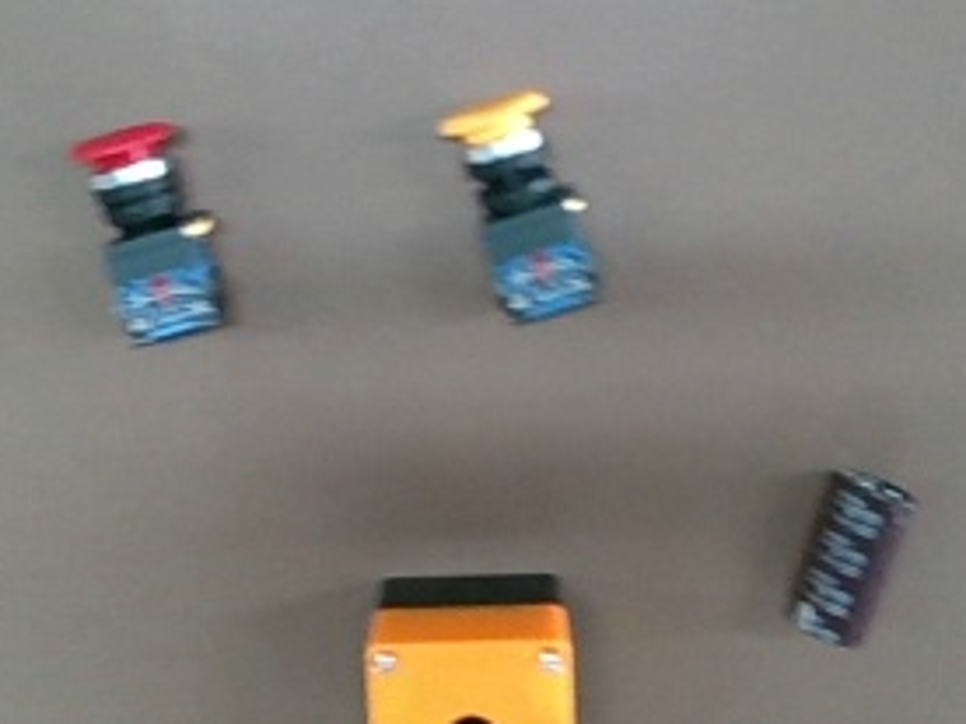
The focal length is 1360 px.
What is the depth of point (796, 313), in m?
0.518
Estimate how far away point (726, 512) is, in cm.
53.4
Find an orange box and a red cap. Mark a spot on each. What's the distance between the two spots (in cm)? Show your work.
Orange box: pixel (474, 659), depth ≈ 48.2 cm
Red cap: pixel (110, 152), depth ≈ 48.5 cm
Difference across the image ≈ 22.3 cm
Depth difference = 48.5 − 48.2 = 0.3 cm
Total distance = √(difference across the image² + depth difference²) = √(22.3² + 0.3²) = 22.3 cm
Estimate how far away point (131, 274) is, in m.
0.493
